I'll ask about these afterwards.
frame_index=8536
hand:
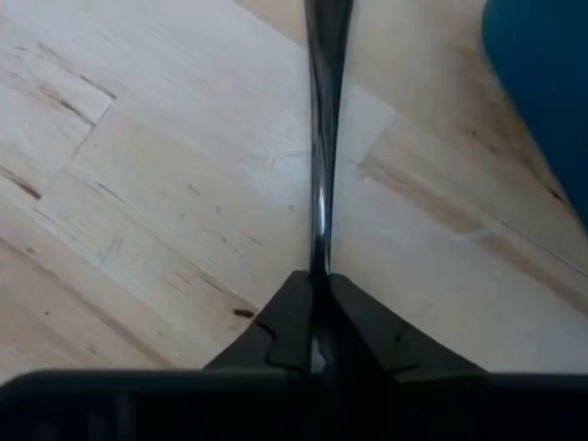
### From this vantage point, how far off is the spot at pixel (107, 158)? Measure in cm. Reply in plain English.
The spot at pixel (107, 158) has a depth from the camera of 11.7 centimetres.

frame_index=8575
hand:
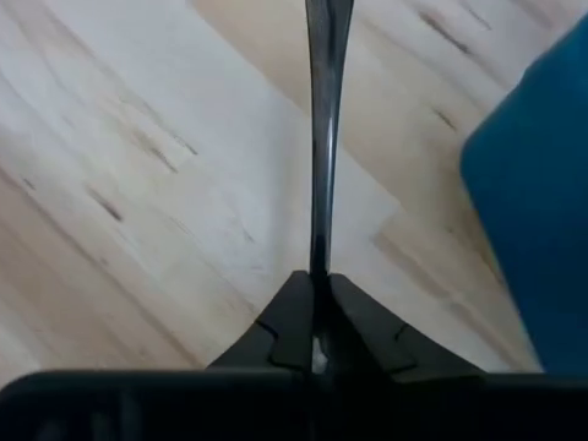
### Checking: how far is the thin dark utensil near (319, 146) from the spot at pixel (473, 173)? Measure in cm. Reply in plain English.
From the thin dark utensil near (319, 146) to the spot at pixel (473, 173) it is 8.4 centimetres.

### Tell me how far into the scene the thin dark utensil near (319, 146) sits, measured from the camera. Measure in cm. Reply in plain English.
The estimated depth of the thin dark utensil near (319, 146) from the camera is 11.2 centimetres.

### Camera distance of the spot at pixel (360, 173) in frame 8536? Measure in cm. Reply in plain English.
The depth of the spot at pixel (360, 173) in frame 8536 is 11.7 centimetres.

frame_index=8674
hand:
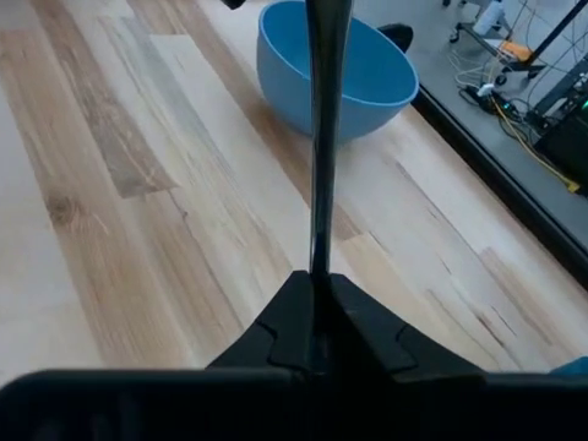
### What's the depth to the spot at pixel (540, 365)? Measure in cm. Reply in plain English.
In this image, the depth of the spot at pixel (540, 365) is roughly 31.0 centimetres.

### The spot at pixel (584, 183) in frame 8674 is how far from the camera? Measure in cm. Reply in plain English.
The estimated depth of the spot at pixel (584, 183) in frame 8674 from the camera is 250.9 centimetres.

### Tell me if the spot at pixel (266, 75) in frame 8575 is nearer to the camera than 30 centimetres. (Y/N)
Y

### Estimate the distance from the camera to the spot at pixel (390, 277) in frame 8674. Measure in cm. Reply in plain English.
The scene depth at the spot at pixel (390, 277) in frame 8674 is 30.9 centimetres.

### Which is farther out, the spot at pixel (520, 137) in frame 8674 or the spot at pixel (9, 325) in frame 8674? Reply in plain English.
Between the spot at pixel (520, 137) in frame 8674 and the spot at pixel (9, 325) in frame 8674, the greater distance from the camera belongs to the spot at pixel (520, 137) in frame 8674.

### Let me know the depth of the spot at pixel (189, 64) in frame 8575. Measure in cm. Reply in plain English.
Seen from the camera, the spot at pixel (189, 64) in frame 8575 lies at a depth of 16.1 centimetres.

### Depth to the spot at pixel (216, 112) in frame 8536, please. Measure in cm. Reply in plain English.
The z-distance from the camera to the spot at pixel (216, 112) in frame 8536 is 11.8 centimetres.

